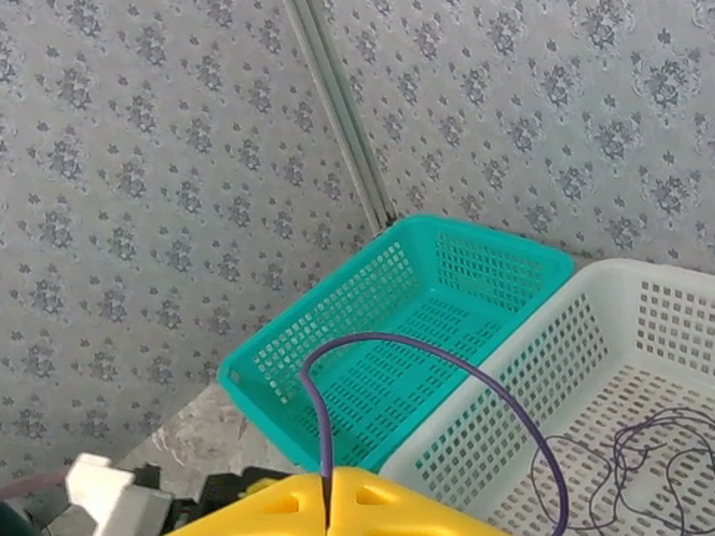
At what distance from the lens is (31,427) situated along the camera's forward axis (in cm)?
72.3

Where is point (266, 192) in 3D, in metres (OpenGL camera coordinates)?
(-0.142, 0.117, -0.895)

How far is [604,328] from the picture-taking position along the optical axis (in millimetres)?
603

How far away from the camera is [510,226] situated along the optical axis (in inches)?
34.08

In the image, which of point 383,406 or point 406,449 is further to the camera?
point 383,406

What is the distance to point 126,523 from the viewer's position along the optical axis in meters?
0.23

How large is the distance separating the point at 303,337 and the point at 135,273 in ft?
0.85

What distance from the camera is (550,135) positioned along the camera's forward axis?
0.72 m

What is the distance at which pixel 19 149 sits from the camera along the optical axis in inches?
25.65

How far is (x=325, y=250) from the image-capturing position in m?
1.00

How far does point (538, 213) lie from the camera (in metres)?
0.81

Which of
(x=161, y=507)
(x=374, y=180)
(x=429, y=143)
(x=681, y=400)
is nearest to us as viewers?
(x=161, y=507)

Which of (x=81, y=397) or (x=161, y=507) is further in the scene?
(x=81, y=397)

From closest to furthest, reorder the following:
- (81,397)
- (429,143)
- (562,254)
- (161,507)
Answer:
(161,507) → (562,254) → (81,397) → (429,143)

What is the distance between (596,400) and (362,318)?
0.30 m

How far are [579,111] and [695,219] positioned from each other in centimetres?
17.2

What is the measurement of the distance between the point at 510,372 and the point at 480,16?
0.41 m

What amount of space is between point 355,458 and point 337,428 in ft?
0.17

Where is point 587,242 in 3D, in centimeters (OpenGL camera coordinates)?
(30.2, 3.3, -78.1)

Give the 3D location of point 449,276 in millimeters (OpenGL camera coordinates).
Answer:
(123, -12, -786)

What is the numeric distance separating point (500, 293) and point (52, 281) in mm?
561

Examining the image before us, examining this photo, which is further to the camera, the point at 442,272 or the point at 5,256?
the point at 442,272

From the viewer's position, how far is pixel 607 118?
653 mm
